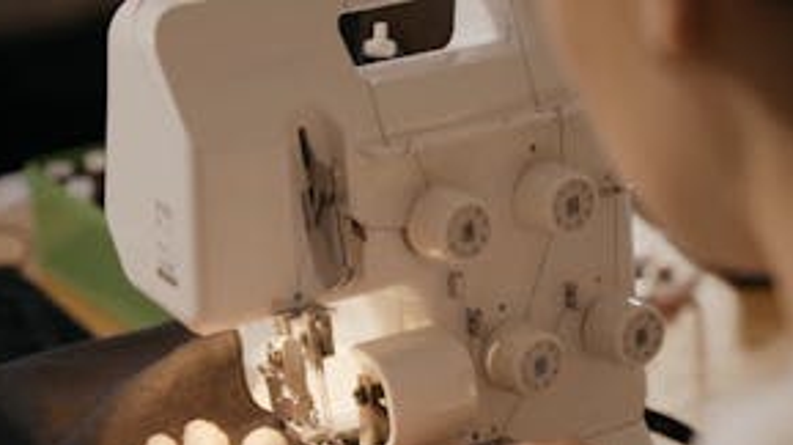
1. Work out how far the green object on table is from the camera's viewpoint. Roughly is fine. Tell me briefly.
1.7 meters from the camera.
